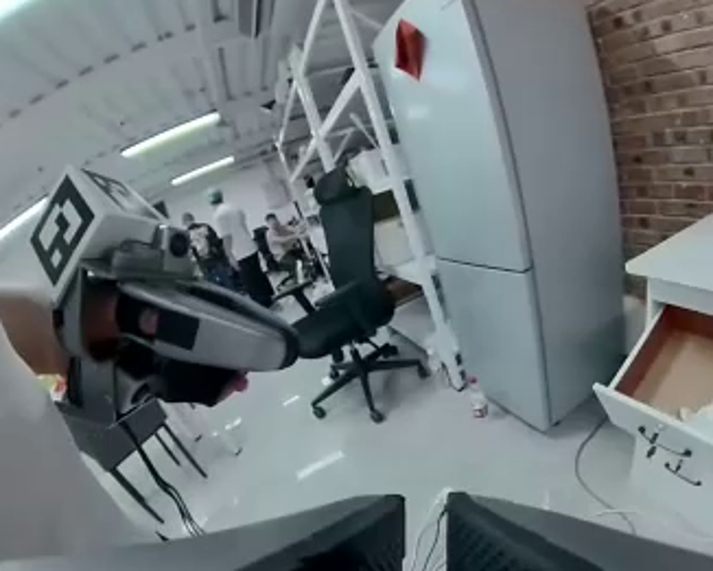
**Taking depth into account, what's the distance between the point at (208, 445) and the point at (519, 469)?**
1941 mm

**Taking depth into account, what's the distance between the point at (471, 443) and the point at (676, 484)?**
828 mm

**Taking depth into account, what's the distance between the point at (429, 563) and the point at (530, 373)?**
763 mm

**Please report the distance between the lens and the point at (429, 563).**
854 mm

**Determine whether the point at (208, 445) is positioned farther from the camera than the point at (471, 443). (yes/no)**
yes

